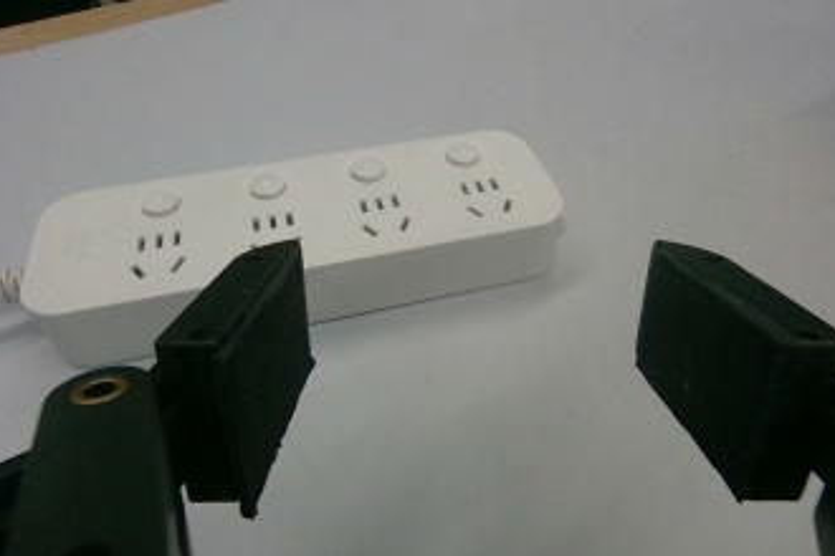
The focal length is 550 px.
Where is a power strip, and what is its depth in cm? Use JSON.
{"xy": [421, 218], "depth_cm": 21.4}
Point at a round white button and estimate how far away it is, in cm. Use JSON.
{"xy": [269, 183], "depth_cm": 22.3}
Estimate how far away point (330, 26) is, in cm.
39.7
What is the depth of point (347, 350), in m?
0.210
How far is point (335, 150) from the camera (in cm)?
29.5
